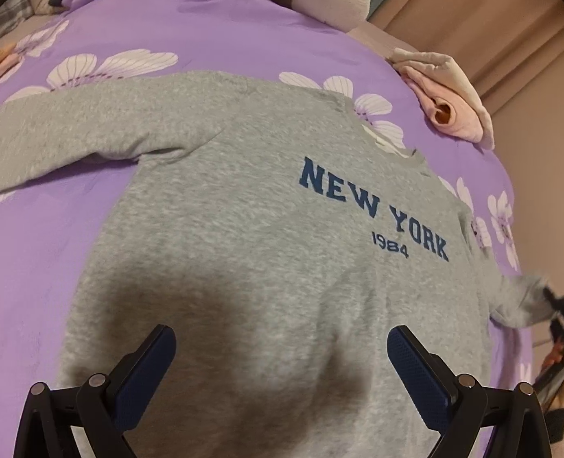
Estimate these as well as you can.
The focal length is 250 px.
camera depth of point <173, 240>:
14.0 centimetres
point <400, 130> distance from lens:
37.0 centimetres
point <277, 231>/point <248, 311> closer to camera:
Point <248, 311>
